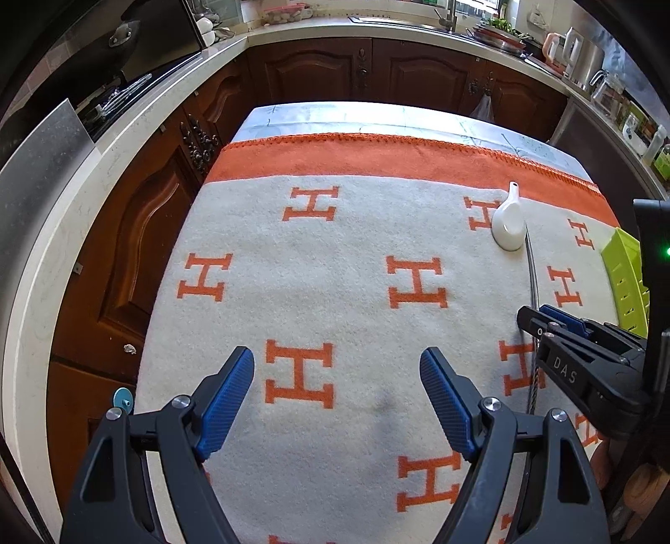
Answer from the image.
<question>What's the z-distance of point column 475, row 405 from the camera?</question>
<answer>Approx. 70 mm.</answer>
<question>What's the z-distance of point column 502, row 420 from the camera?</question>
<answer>Approx. 60 mm.</answer>
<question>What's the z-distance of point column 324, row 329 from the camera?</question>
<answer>Approx. 178 mm.</answer>
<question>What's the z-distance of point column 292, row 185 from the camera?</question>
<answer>Approx. 242 mm.</answer>
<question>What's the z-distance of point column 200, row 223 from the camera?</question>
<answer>Approx. 226 mm.</answer>
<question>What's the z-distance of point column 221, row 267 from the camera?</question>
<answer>Approx. 202 mm.</answer>
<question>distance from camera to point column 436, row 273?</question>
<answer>Approx. 194 mm.</answer>
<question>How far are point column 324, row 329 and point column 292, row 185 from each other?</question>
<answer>Approx. 150 mm.</answer>
